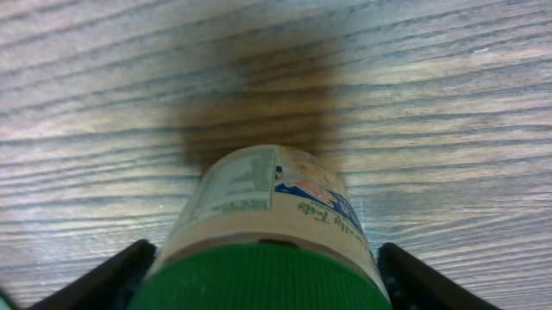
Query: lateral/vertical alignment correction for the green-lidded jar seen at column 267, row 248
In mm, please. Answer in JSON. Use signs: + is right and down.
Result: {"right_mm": -1, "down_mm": -27}
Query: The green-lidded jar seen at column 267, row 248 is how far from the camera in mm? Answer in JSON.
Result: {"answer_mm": 61}
